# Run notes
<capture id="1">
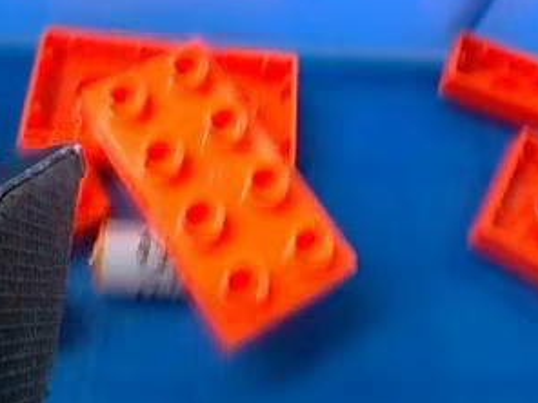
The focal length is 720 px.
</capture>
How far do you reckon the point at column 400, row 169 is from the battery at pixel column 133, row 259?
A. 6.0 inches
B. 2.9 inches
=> B
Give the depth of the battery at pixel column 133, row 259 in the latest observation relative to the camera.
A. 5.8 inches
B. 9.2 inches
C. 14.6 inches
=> A
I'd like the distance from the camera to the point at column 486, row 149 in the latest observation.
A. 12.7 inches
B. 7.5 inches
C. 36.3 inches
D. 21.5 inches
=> B
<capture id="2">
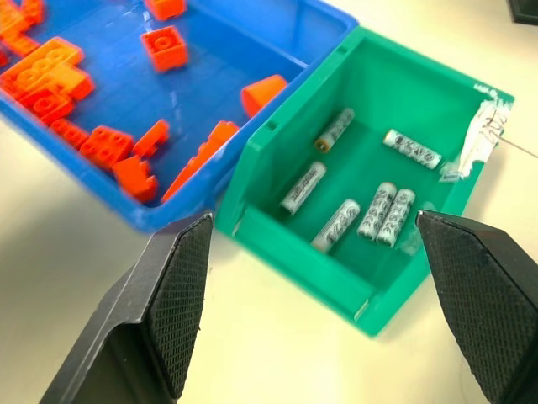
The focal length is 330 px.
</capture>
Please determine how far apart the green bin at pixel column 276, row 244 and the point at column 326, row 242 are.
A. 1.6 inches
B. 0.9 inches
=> A
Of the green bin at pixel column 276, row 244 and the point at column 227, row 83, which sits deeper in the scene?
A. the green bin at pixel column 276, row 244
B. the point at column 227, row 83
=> B
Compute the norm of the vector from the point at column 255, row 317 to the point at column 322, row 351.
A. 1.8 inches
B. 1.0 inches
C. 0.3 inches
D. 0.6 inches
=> A
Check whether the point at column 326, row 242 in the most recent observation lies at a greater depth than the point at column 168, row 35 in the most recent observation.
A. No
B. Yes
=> A
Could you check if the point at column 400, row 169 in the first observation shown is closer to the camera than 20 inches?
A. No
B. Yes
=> B
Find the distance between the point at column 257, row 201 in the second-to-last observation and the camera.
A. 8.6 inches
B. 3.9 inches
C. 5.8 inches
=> C
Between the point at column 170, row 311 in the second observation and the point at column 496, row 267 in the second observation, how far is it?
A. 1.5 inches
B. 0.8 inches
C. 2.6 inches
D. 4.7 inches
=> C
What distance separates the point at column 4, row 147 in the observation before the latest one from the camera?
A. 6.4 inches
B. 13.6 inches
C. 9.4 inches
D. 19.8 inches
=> A
